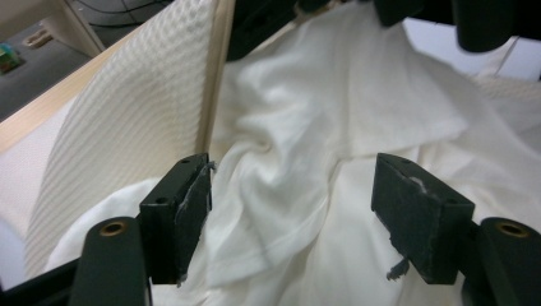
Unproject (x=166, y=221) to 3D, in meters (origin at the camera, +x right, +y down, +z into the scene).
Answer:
(-0.027, 0.018, 0.072)

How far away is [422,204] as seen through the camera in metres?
0.074

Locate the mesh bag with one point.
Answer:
(129,128)

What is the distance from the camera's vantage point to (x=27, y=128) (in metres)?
0.397

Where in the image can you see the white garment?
[357,107]

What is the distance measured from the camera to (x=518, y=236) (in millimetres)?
60

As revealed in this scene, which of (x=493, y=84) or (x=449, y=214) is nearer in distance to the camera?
(x=449, y=214)

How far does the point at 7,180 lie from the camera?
315mm

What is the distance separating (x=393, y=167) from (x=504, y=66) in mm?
365

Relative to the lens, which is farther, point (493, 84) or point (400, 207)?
point (493, 84)

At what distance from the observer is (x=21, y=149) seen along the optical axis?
1.113 feet

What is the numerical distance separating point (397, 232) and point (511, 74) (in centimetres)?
36.4

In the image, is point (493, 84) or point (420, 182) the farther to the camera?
point (493, 84)

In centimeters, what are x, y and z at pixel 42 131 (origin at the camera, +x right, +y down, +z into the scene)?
(-29.4, -2.8, 35.4)

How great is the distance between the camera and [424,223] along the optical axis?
0.073 m

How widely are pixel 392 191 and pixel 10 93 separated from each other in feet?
7.562

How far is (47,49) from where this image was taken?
6.317 feet

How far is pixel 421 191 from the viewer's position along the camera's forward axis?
7.4cm

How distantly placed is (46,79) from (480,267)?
227.2 centimetres
